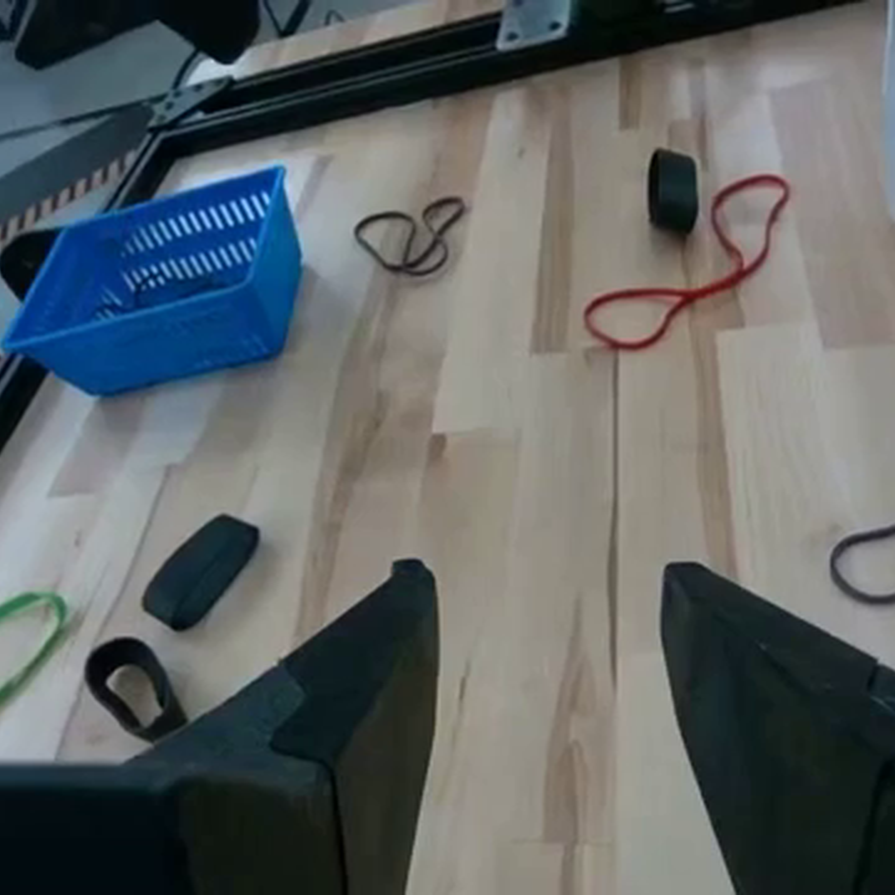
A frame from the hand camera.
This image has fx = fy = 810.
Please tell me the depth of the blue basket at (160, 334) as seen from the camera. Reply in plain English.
The z-distance from the camera to the blue basket at (160, 334) is 42.5cm.
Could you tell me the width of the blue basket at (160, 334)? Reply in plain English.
The true width of the blue basket at (160, 334) is 16.2cm.
